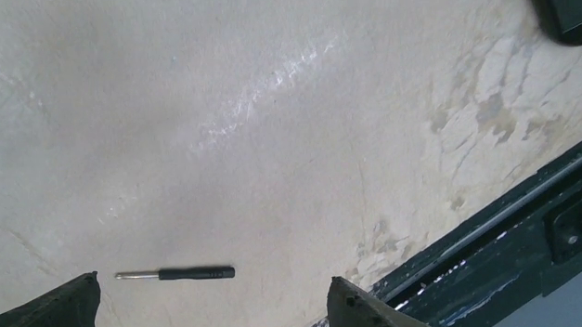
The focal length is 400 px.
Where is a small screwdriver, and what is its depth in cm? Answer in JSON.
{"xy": [179, 273], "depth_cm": 26.8}
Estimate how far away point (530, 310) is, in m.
0.42
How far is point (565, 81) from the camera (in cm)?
30.4
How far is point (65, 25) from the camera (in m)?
0.19
